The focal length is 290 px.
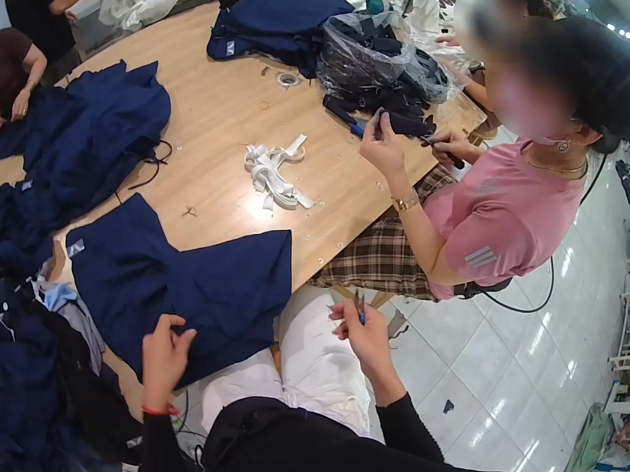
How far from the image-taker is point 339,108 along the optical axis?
0.79 metres

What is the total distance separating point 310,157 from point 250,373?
0.54 meters

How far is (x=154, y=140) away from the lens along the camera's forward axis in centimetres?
64.3

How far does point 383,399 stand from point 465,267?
0.26 m

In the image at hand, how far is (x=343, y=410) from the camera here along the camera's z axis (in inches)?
20.43

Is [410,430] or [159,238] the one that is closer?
[410,430]

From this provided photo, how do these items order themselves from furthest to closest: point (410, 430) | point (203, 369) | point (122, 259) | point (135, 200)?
point (135, 200) → point (122, 259) → point (203, 369) → point (410, 430)

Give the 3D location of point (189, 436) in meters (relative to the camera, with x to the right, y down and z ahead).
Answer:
(-0.614, 0.974, 1.080)

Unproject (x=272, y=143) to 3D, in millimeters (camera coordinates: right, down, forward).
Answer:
(-109, -240, 725)

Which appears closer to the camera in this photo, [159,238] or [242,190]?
[159,238]

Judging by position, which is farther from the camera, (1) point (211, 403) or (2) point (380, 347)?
(1) point (211, 403)

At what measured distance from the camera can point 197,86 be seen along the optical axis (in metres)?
0.78

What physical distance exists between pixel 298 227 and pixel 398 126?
317mm

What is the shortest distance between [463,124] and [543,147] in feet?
2.11

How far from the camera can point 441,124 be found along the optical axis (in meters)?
0.89

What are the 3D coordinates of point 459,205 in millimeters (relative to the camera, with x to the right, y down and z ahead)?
(270, -57, 502)

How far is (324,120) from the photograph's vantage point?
78.6 centimetres

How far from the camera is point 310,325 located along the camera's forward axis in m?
0.66

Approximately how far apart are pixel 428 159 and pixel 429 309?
100.6 centimetres

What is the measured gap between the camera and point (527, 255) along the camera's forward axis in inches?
13.86

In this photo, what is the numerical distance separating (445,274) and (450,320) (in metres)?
1.21

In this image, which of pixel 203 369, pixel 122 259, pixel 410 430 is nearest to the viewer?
pixel 410 430

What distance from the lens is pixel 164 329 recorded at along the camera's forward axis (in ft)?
1.41
